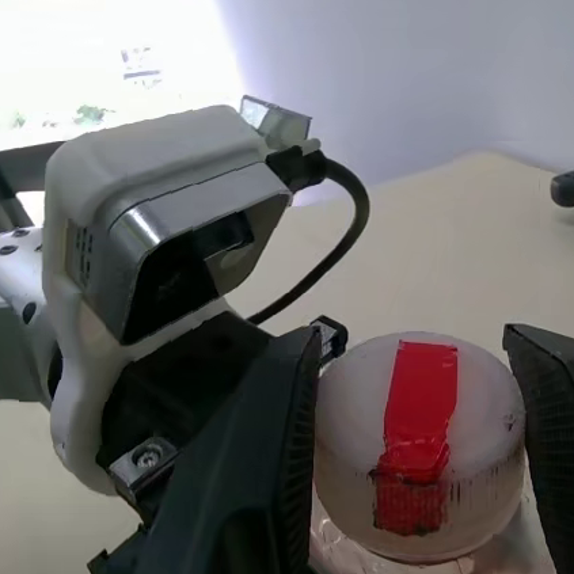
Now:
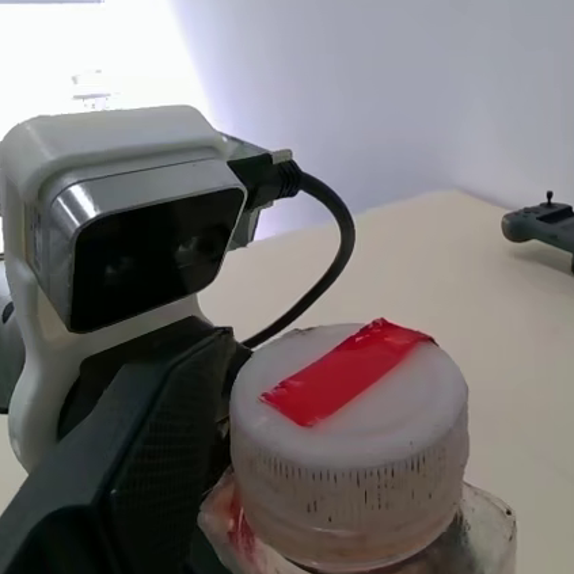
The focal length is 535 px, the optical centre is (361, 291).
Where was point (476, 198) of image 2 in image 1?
[523, 162]
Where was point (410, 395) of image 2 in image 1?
moved
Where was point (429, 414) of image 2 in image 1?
moved
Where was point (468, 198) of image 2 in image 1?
[514, 162]
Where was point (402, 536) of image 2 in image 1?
moved
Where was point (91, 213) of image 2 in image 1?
moved
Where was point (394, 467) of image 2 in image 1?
moved
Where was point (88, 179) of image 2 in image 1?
moved
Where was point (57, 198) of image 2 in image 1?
moved
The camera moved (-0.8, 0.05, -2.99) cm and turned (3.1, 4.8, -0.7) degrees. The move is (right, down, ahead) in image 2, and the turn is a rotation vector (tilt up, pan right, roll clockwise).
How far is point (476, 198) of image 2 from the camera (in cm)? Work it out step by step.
Same point in image 1: (523, 162)
Lens distortion: small
With the camera's turn undone = (523, 162) rotated by (-3.1, -4.8, 0.7) degrees = (475, 196)
Shift in y = 196 - 198 = -2 px, too small to triangulate
Estimated depth ~ 87.4 cm
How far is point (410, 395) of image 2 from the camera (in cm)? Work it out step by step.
Same point in image 1: it moved, so can't triangulate
Estimated depth ~ 9.1 cm
